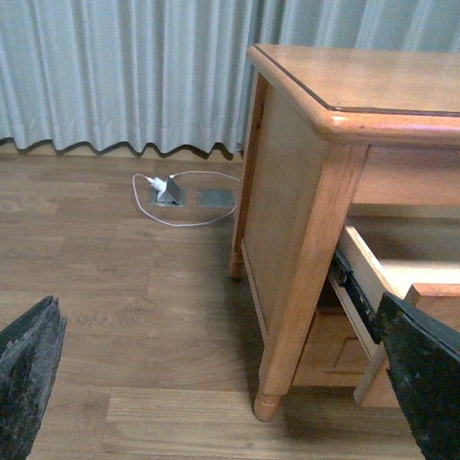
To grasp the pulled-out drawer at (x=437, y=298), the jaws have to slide right.
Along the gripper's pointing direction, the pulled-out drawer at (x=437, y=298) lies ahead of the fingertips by 14cm.
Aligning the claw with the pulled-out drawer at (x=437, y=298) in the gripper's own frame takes 18cm right and 11cm down.
